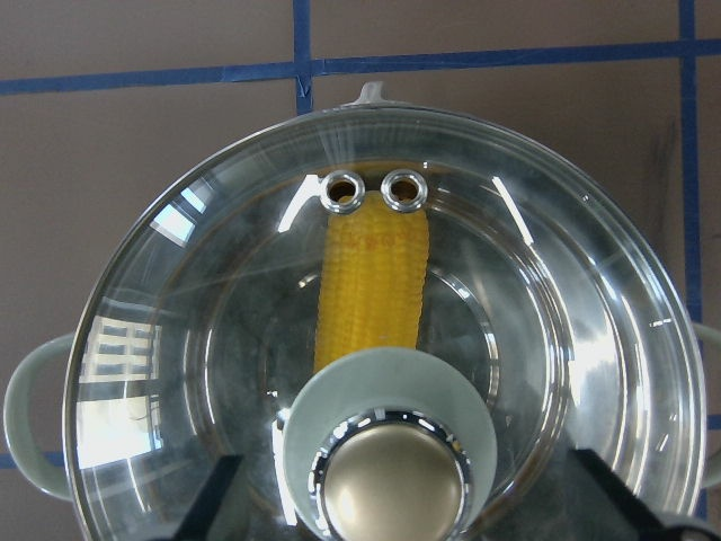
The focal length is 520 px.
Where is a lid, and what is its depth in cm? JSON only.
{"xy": [368, 224], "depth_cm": 23.5}
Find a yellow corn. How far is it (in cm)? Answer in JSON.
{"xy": [376, 245], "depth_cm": 23.4}
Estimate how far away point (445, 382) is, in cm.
16.0
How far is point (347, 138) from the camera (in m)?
0.208
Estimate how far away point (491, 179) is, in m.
0.213
